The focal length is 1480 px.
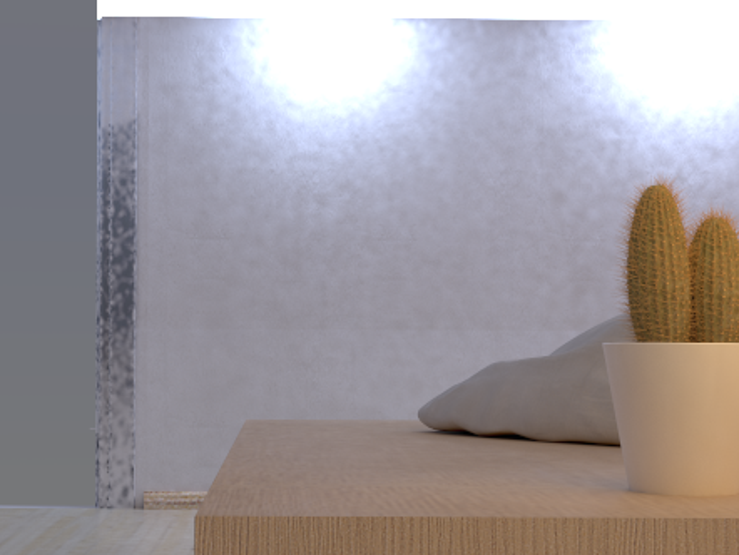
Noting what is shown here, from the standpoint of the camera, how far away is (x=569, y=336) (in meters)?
3.98

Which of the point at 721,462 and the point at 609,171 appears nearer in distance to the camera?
the point at 721,462

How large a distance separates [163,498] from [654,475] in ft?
8.98

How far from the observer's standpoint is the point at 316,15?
13.1ft

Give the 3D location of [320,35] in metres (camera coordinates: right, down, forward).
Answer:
(-0.13, -0.64, 3.98)

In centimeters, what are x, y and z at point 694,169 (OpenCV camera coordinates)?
(86, -28, 402)

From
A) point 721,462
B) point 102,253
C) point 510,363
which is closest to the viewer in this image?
point 721,462

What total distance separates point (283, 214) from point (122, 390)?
0.63 m

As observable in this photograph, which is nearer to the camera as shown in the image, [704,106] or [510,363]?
[510,363]

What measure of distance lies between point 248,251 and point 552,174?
2.74 ft

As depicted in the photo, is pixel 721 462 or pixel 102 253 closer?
pixel 721 462

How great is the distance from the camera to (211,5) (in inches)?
156

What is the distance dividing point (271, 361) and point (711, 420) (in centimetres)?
271

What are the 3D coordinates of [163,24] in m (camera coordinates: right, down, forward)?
(-0.55, -0.67, 3.96)

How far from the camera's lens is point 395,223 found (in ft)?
13.0

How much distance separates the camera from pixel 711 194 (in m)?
4.02

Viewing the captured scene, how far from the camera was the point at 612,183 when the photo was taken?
401cm

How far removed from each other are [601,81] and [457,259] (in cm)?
61

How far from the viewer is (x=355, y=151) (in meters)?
3.97

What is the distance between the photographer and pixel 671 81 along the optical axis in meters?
4.03

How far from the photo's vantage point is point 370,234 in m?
3.96

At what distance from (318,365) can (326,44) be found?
0.85m

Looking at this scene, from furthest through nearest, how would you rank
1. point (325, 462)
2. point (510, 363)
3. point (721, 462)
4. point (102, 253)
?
point (102, 253) → point (510, 363) → point (325, 462) → point (721, 462)
